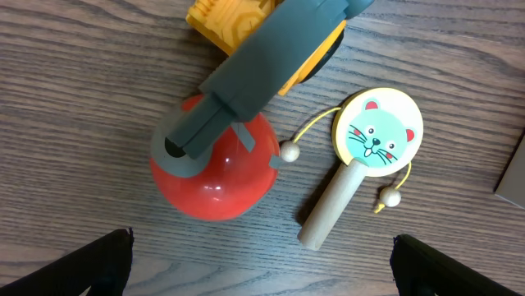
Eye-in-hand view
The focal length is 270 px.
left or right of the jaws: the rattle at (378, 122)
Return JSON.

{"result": "right"}

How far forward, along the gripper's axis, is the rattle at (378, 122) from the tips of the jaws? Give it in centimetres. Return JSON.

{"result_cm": 6.7}

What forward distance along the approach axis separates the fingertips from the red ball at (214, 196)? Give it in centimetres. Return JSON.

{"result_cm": 1.4}

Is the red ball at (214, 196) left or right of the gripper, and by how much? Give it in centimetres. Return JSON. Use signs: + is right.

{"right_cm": -1.8}

